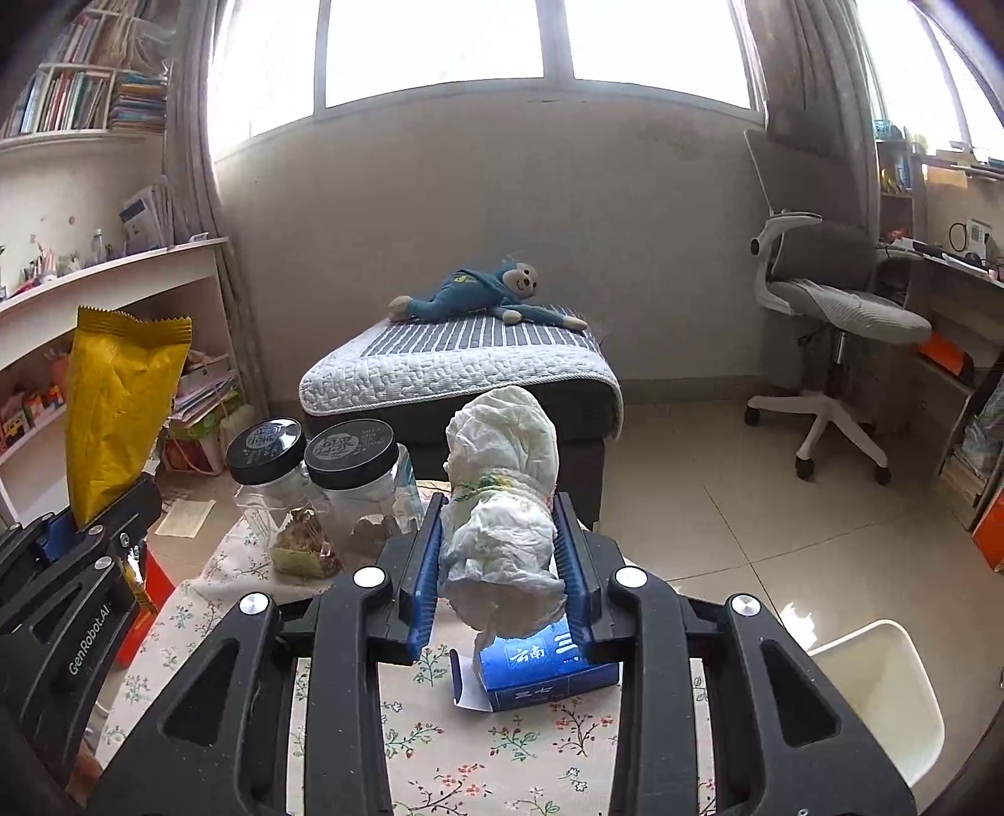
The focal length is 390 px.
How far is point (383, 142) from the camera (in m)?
0.937
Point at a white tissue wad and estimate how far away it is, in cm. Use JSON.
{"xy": [502, 496], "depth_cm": 9.6}
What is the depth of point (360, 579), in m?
0.074
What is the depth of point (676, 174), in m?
0.964
